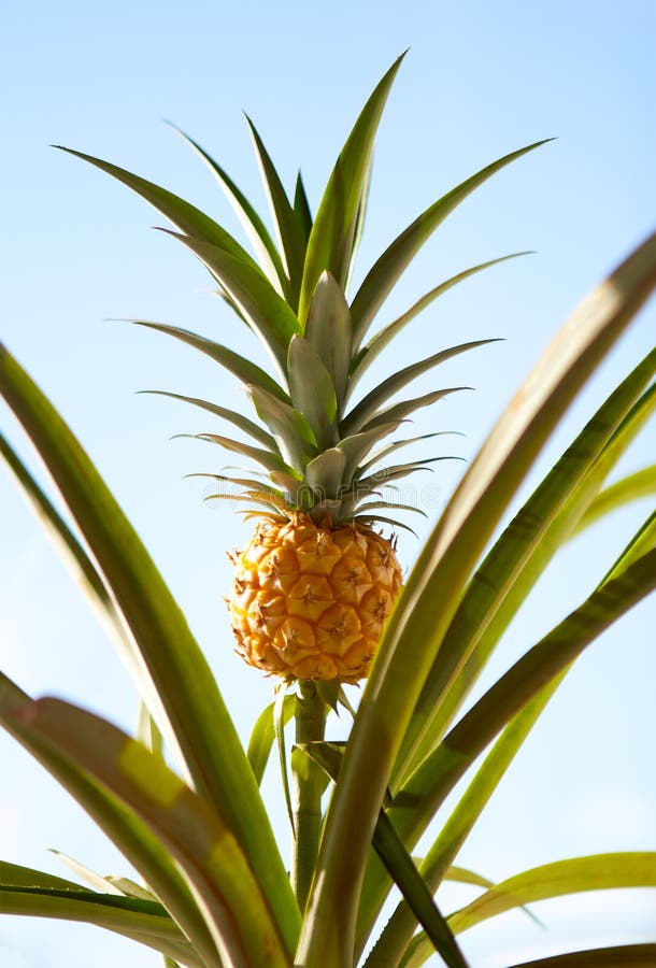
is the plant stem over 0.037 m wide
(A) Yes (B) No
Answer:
(B) No
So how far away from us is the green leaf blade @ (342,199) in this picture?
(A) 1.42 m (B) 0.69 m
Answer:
(B) 0.69 m
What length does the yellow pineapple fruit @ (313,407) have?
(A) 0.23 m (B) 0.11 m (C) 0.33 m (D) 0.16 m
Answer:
(C) 0.33 m
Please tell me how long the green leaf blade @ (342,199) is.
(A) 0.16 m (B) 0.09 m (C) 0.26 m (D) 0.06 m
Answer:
(A) 0.16 m
